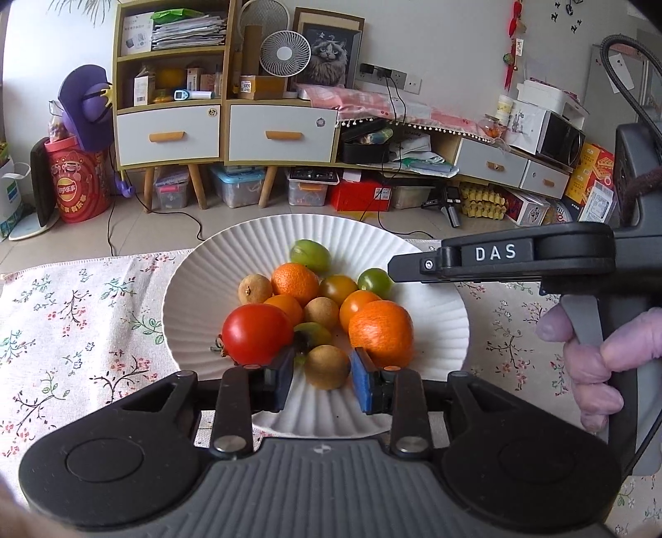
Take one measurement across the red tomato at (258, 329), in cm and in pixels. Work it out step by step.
True size ≈ 3.8 cm
Opposite edges: (230, 356), (280, 310)
Size in pixels = √((280 − 230)² + (356 − 310)²) = 68 px
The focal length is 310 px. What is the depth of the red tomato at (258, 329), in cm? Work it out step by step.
Distance from the camera = focal length × true size / size in pixels = 310 × 3.8 / 68 = 17.3 cm
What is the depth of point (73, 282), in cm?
23.5
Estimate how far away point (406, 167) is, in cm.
108.5
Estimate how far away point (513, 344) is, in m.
0.248
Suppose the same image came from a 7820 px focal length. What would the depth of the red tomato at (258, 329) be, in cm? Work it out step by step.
Distance from the camera = focal length × true size / size in pixels = 7820 × 3.8 / 68 = 437.0 cm
